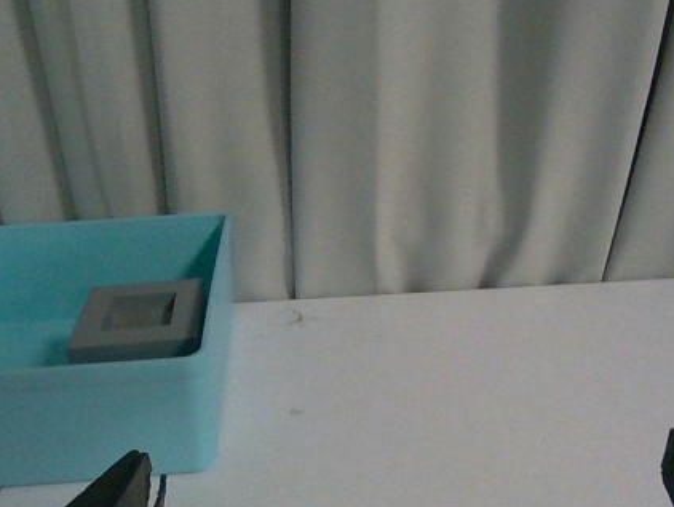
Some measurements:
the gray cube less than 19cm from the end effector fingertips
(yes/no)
no
